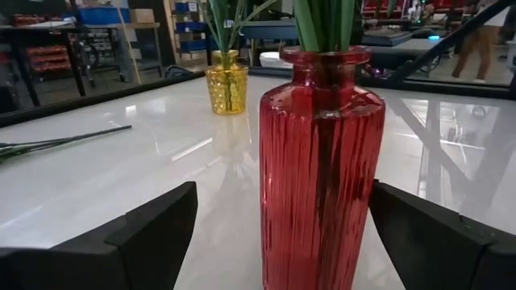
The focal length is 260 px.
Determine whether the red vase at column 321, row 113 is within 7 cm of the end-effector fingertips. yes
